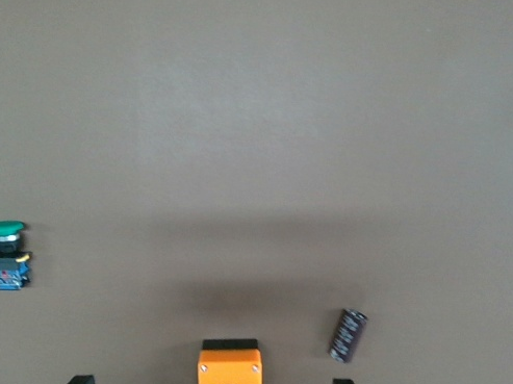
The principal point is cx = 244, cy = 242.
- Can you work out the 3D position of the small dark cylinder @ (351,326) relative to the camera? Please use x right, y forward, z up and give the numbers in cm.
= 13.2, 49.5, -10.4
